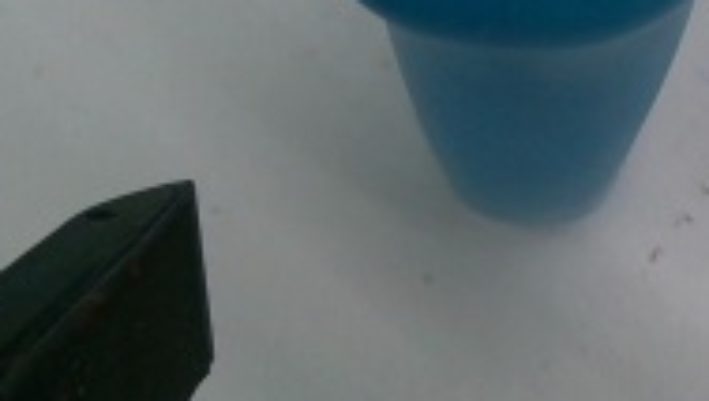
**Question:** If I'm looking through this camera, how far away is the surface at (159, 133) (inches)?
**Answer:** 9.0 inches

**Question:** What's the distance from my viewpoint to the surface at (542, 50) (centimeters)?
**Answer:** 6.8 centimeters

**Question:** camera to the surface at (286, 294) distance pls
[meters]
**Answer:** 0.215 meters

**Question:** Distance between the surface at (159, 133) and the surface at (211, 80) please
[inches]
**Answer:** 0.8 inches

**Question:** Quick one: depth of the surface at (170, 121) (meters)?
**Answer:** 0.230 meters

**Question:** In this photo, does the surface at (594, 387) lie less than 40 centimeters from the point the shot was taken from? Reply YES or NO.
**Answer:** YES

